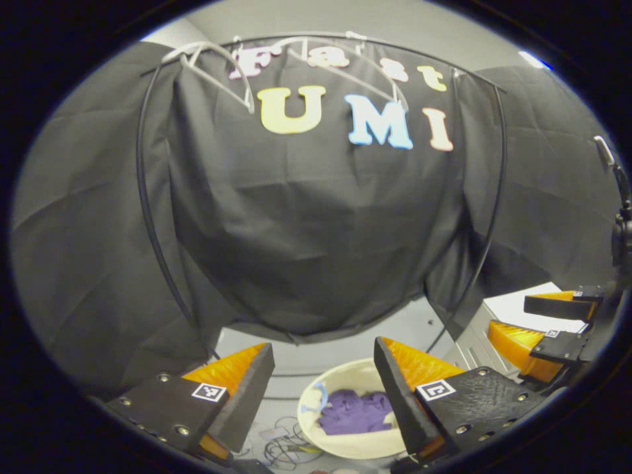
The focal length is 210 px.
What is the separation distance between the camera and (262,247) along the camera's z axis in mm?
949

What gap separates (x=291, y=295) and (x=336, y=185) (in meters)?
0.717

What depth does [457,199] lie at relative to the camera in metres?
1.005

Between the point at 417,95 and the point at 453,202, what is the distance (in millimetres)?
714

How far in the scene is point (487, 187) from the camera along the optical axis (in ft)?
2.550

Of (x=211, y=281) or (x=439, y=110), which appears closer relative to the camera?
(x=439, y=110)

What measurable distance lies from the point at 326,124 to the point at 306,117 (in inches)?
3.93

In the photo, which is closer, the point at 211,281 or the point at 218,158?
the point at 218,158

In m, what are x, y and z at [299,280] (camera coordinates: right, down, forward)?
(-0.089, 0.258, 1.087)

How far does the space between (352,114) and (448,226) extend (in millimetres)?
894

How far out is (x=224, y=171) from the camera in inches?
33.39

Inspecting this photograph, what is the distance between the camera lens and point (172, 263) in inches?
35.24

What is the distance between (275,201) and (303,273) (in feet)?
1.432

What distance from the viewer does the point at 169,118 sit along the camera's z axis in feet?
2.428

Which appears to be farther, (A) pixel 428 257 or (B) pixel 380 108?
(A) pixel 428 257

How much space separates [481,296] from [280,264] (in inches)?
52.56

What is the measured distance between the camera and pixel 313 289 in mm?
1131

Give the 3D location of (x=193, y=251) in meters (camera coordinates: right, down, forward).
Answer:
(-0.669, 0.090, 1.010)

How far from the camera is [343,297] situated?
3.945ft

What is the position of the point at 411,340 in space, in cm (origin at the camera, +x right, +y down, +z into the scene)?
(69.7, 85.5, 125.9)

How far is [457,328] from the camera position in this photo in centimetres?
120.3
